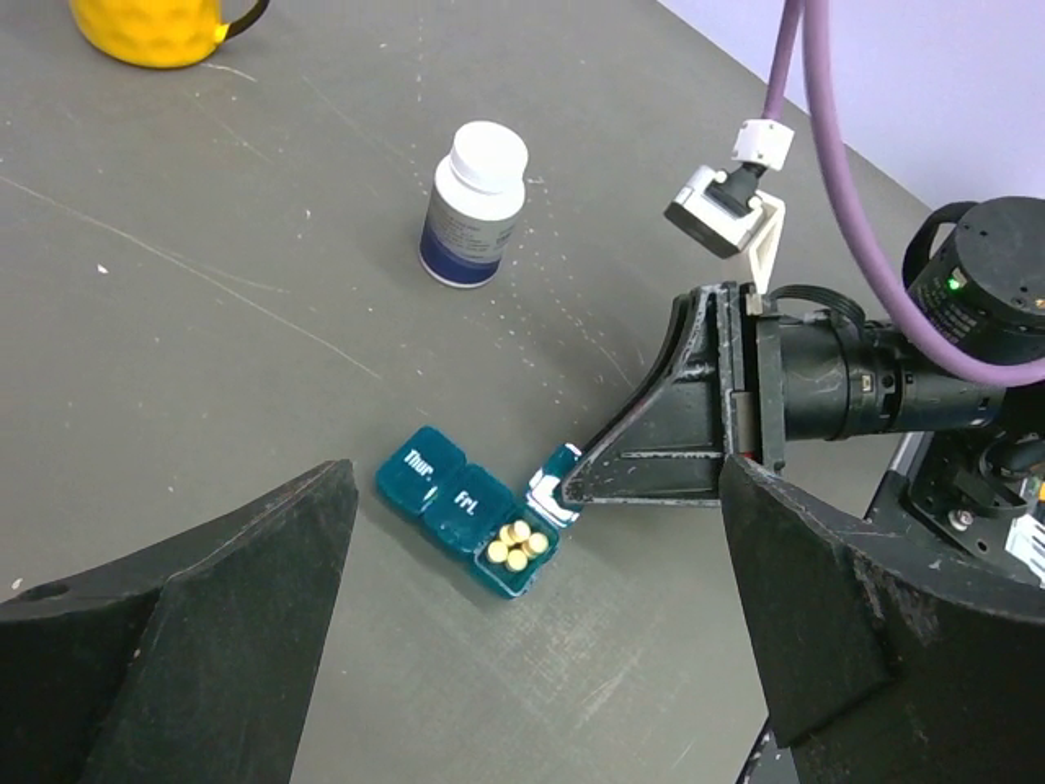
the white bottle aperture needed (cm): 4.6
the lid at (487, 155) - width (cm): 3.9
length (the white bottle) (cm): 9.7
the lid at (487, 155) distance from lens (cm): 32.6
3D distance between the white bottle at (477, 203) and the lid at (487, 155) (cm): 2.4
